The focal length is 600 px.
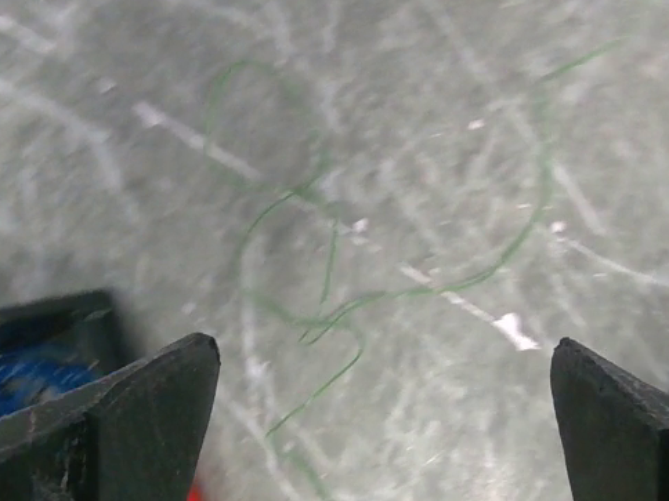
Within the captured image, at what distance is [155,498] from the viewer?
11.6 cm

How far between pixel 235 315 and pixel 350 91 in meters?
0.178

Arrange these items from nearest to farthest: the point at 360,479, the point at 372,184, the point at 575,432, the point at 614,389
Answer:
the point at 614,389 < the point at 575,432 < the point at 360,479 < the point at 372,184

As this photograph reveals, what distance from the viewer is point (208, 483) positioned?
0.399m

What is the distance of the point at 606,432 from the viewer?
101 millimetres

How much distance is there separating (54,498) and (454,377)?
0.347m

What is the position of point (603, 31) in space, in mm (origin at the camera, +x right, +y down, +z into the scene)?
(205, -168, 439)

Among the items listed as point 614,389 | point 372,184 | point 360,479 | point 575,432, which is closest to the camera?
point 614,389

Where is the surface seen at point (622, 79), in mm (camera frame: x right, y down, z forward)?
(218, -130, 433)

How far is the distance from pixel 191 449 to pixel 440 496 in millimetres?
303

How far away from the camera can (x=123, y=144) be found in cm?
43.2

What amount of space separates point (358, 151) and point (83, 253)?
199 millimetres

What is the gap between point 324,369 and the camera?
408mm

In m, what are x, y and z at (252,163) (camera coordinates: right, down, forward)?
(-0.056, -0.060, 0.429)

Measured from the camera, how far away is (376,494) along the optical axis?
395mm

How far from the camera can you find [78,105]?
437 millimetres

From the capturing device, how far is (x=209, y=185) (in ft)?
1.401

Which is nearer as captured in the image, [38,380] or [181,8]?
[38,380]

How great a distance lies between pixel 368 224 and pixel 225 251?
9.9 centimetres

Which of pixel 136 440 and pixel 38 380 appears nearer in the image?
pixel 136 440

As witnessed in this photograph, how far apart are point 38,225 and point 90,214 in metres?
0.035

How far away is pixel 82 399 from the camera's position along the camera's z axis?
0.105 m

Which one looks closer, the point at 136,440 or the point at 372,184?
the point at 136,440
